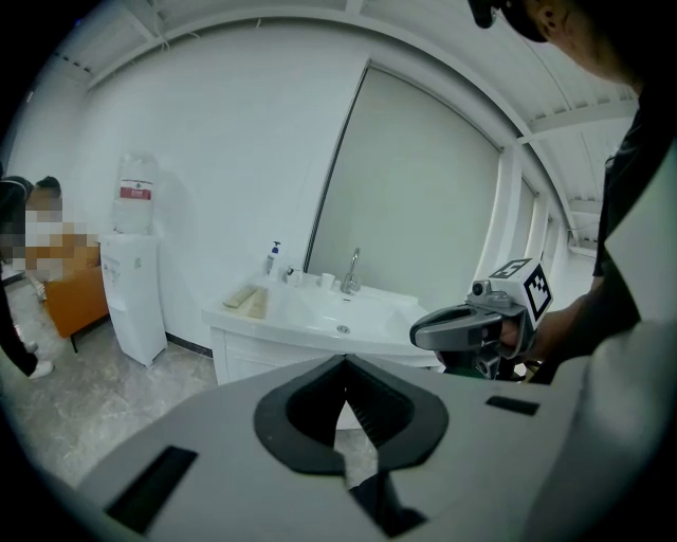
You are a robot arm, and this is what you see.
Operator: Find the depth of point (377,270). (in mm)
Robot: 1119 millimetres
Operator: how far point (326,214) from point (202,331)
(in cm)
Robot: 118 centimetres
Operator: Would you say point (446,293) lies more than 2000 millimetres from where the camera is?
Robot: no
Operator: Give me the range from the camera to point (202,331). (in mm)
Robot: 868 millimetres
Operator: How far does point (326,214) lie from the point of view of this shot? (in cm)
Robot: 98 centimetres
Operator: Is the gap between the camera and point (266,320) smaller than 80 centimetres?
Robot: yes
